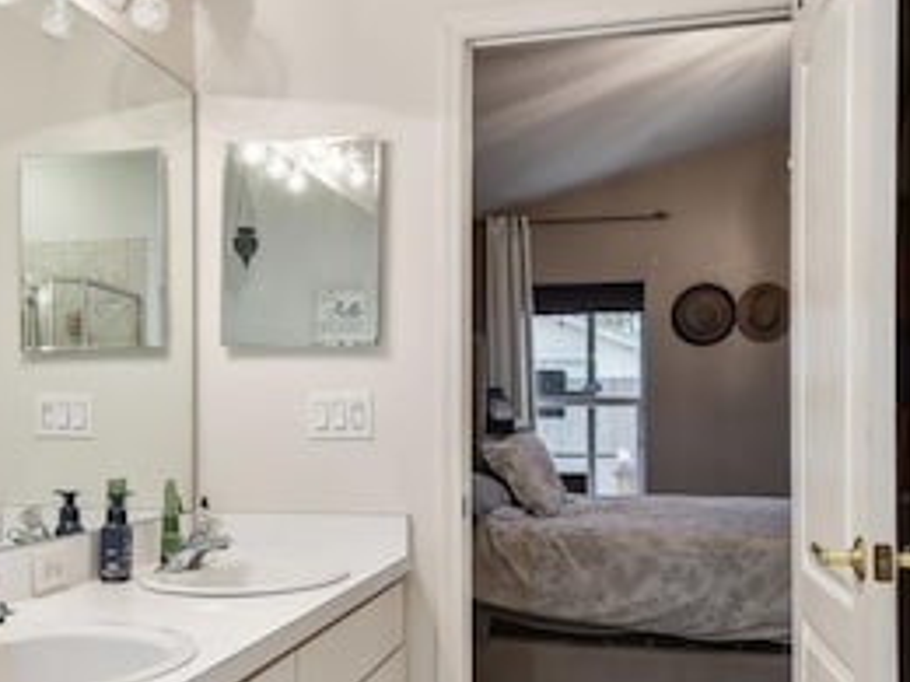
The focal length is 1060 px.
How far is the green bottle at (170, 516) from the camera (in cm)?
239.3
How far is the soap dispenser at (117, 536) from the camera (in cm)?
217.0
